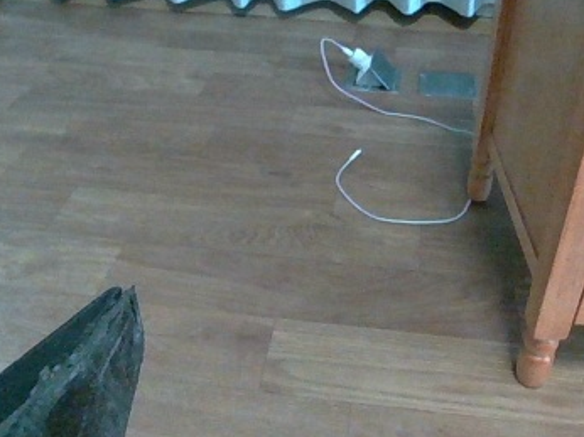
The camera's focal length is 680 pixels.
distance camera to the spot at pixel (206, 412):
737 mm.
the spot at pixel (328, 211)–the spot at pixel (454, 365) distance:
327 mm.
the spot at pixel (14, 285) depth:
902 mm.
farther target (the spot at pixel (254, 331), the spot at pixel (328, 211)):
The spot at pixel (328, 211).
depth reading for the spot at pixel (265, 151):
1152 mm.
